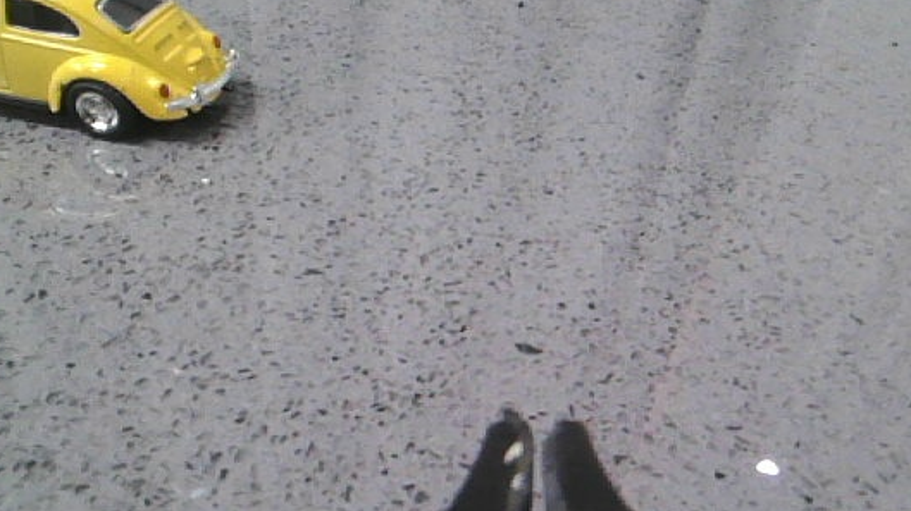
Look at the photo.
Operator: can u tell if the yellow beetle is left or right of gripper
Robot: left
Operator: would 30 centimeters of forward travel leave the gripper short of the yellow beetle
Robot: Nope.
Operator: Vertically, in the tool's frame, how far is it from the tool tip's line to the yellow beetle in cm? Just the number. Use signs: + is up.
Robot: 4.4
